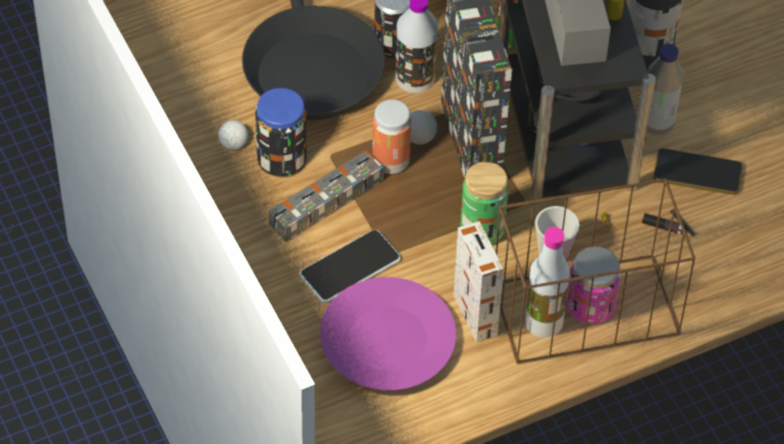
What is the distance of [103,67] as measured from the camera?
388.4 centimetres

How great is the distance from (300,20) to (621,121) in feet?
2.035

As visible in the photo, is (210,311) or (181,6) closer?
(210,311)

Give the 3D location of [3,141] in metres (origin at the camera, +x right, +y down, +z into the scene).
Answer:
(-0.781, -0.161, 4.948)

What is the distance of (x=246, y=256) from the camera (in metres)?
3.946

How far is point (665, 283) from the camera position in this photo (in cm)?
393.2

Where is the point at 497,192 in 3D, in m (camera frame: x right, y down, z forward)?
(0.166, -0.046, 3.861)

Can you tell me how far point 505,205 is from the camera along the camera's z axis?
12.330ft

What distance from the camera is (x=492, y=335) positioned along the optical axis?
3.858m

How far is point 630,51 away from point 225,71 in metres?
0.731

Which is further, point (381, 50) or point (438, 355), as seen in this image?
point (381, 50)

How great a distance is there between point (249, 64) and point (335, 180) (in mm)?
294

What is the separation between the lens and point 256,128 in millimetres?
3979

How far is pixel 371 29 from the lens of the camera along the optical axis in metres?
4.180

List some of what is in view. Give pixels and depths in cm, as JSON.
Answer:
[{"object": "bottle", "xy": [547, 294], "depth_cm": 377.1}, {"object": "ball", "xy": [422, 127], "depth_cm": 404.7}]

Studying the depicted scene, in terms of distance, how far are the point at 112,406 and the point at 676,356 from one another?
3.985ft

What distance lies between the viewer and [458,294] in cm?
388.0
